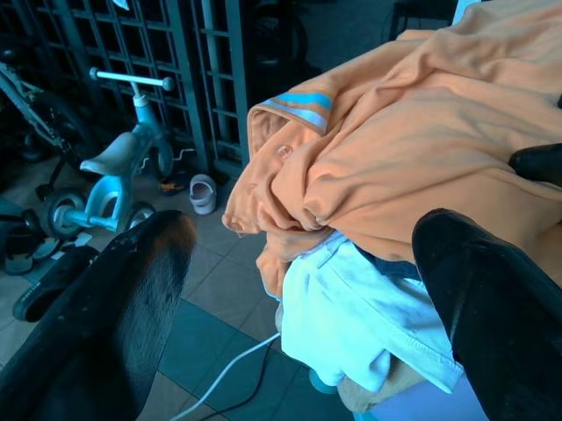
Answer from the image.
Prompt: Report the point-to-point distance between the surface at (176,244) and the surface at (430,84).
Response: ~235 millimeters

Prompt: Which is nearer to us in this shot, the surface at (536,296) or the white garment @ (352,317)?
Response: the surface at (536,296)

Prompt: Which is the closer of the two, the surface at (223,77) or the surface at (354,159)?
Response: the surface at (354,159)

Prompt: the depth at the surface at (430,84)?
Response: ~259 millimeters

